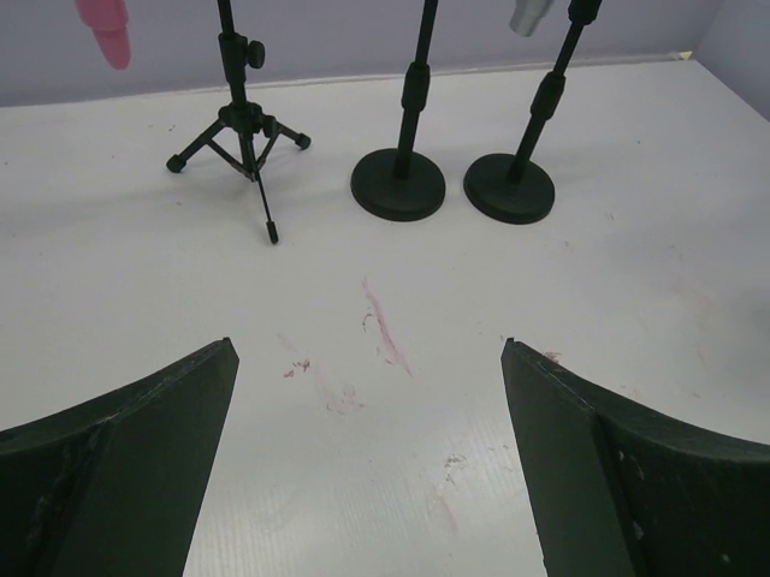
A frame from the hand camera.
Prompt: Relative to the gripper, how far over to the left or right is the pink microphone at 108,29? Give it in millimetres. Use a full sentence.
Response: The side offset from the fingertips to the pink microphone at 108,29 works out to 197 mm left.

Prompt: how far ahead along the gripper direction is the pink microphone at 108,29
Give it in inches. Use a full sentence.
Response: The approach depth from the fingertips to the pink microphone at 108,29 is about 11.2 in.

